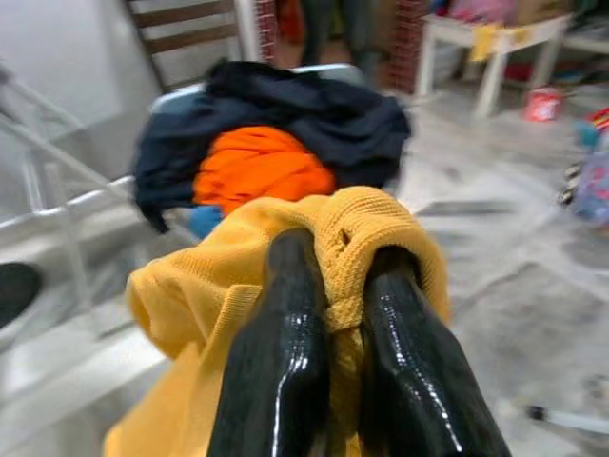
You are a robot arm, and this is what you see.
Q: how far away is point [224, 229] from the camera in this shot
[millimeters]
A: It's roughly 128 mm from the lens.
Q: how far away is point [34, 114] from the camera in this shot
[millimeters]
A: It's roughly 1066 mm from the lens.
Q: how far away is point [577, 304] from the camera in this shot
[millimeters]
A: It's roughly 1023 mm from the lens.
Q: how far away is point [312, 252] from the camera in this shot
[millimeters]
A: It's roughly 76 mm from the lens.
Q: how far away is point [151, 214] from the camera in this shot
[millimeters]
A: It's roughly 529 mm from the lens.
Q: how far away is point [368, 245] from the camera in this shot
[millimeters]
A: It's roughly 70 mm from the lens.
